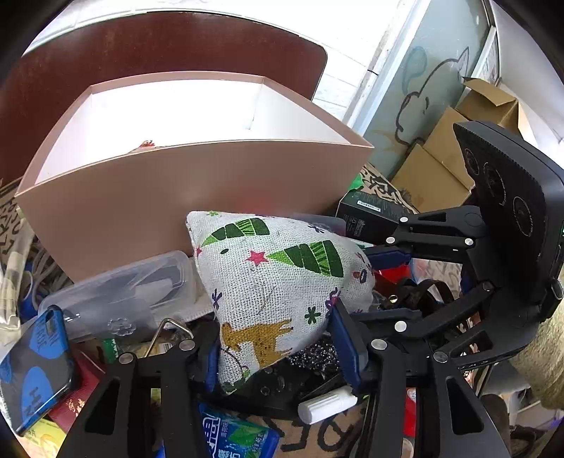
Locate a white cloth pouch with one point. -> x=279, y=282
Find a white tube. Give the pixel, then the depth in cm. -> x=328, y=405, 10.7 cm
